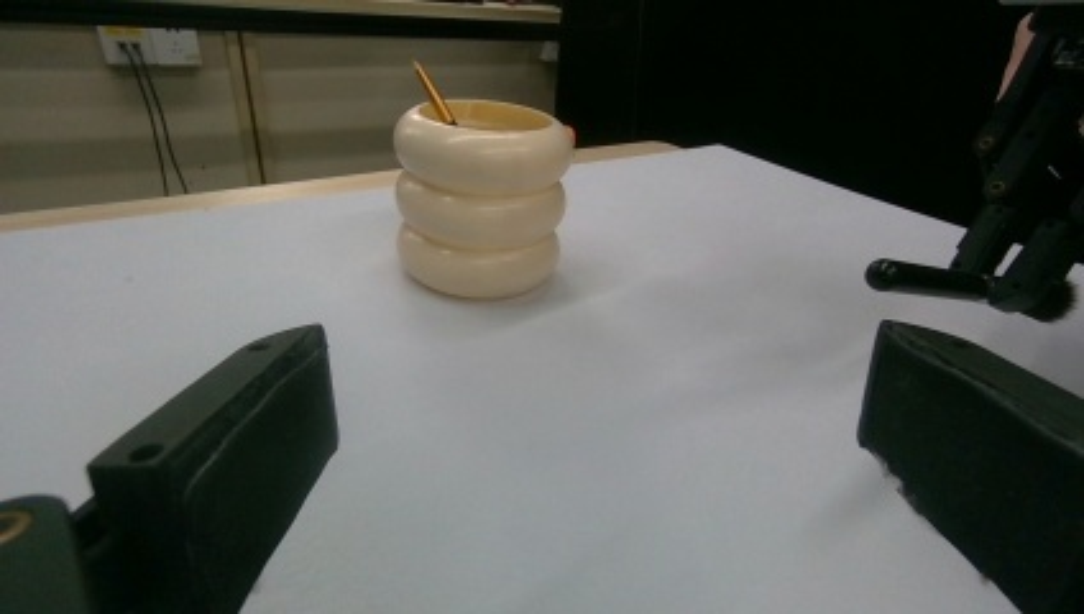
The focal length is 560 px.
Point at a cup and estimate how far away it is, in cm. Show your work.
Position in the image: (479, 190)
Edge pixels: (397, 199), (563, 199)
Size in the image = 563 − 397 = 166 px
Real size ≈ 9.5 cm
Depth = focal length × real size ÷ size in the image = 560 × 9.5 ÷ 166 = 32.0 cm
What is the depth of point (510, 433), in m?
0.24
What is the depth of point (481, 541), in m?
0.19
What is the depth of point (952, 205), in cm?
88.0
